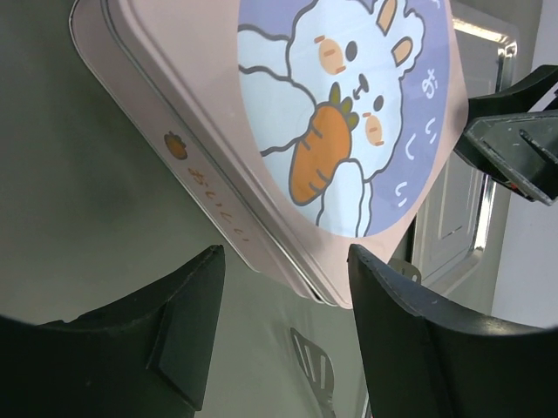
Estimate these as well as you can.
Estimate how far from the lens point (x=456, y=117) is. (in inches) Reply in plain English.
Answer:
In camera coordinates, point (x=456, y=117) has a depth of 9.0 inches.
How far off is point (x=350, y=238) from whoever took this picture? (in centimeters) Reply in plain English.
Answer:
Looking through the camera, point (x=350, y=238) is about 17.2 centimeters away.
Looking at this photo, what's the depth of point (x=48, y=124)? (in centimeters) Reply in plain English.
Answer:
Relative to the camera, point (x=48, y=124) sits at a depth of 13.4 centimeters.
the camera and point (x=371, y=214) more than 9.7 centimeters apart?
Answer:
Yes
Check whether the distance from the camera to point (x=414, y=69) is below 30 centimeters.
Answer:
Yes
